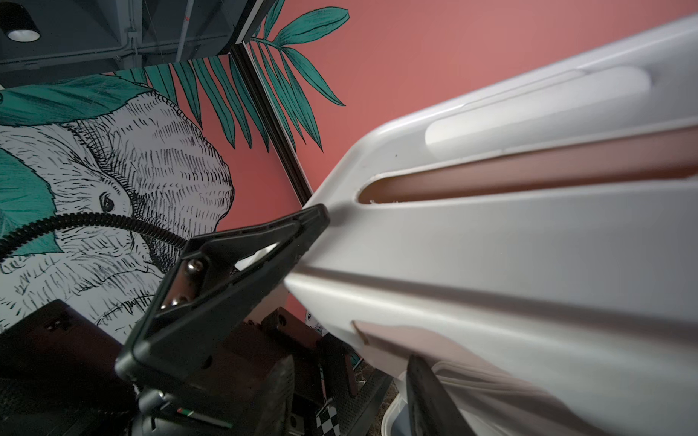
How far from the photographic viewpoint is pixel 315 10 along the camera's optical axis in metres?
0.482

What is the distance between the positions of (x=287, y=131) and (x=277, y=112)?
5.1 cm

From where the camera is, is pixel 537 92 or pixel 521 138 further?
pixel 537 92

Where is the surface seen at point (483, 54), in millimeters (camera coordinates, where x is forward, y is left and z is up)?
(342, -178, 201)

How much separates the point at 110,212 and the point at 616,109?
27.65 inches

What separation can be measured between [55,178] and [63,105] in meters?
0.126

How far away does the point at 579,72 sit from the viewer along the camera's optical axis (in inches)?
5.32

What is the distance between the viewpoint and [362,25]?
17.18 inches

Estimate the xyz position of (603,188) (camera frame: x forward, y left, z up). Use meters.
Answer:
(0.075, -0.075, 0.008)

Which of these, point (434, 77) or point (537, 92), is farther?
point (434, 77)

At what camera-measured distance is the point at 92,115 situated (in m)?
0.485

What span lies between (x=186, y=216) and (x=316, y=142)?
346 millimetres

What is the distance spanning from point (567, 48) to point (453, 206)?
31.9 centimetres

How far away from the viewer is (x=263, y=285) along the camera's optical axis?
11.4 cm

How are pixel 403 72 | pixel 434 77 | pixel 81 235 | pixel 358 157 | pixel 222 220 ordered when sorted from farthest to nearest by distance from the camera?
pixel 222 220, pixel 81 235, pixel 403 72, pixel 434 77, pixel 358 157

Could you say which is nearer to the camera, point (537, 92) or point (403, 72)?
point (537, 92)

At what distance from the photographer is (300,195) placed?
0.757 meters

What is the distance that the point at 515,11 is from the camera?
303 mm

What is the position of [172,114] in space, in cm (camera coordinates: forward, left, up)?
(56.8, 39.5, 21.5)

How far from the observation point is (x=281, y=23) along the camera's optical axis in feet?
1.789

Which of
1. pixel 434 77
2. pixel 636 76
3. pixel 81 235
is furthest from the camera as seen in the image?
pixel 81 235

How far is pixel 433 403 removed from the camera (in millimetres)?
68
